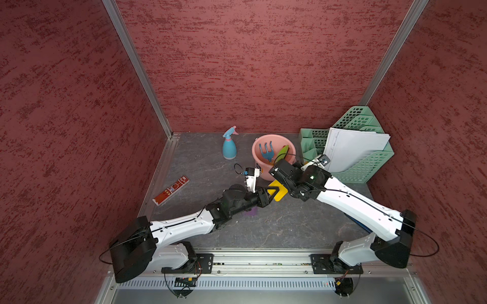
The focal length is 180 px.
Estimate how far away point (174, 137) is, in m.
1.248
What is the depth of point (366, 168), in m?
0.902
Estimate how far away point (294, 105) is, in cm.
109.5
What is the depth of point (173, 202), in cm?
91.9
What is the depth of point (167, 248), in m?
0.565
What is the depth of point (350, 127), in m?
1.013
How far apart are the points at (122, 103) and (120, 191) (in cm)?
38.2
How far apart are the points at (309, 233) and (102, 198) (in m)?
0.869
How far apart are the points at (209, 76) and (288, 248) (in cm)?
90.7
